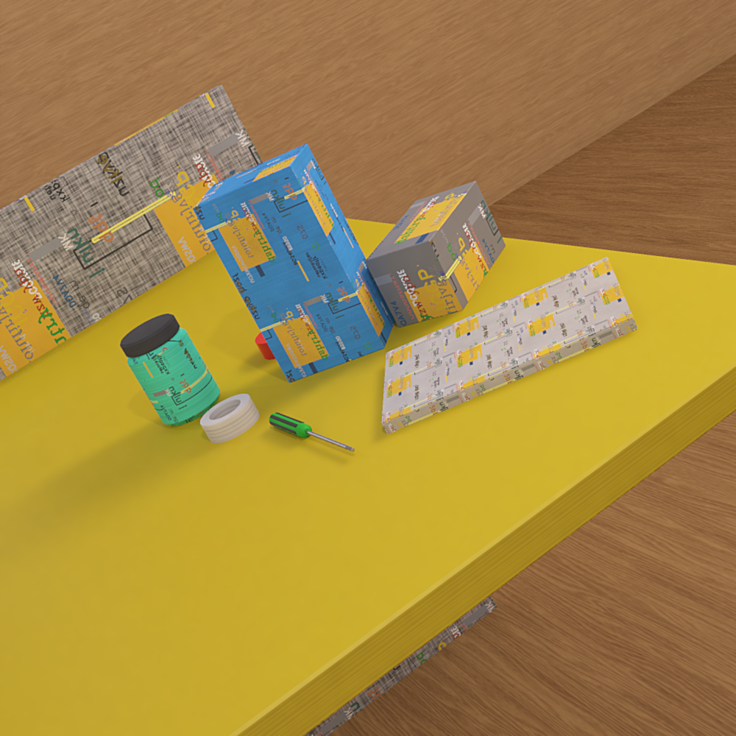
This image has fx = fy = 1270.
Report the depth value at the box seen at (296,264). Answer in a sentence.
Its depth is about 1.13 metres.
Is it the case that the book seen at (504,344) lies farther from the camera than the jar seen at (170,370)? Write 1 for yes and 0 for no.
0
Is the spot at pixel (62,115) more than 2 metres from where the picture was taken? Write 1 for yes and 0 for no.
1
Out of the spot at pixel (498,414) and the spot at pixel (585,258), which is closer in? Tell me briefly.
Closer: the spot at pixel (498,414)
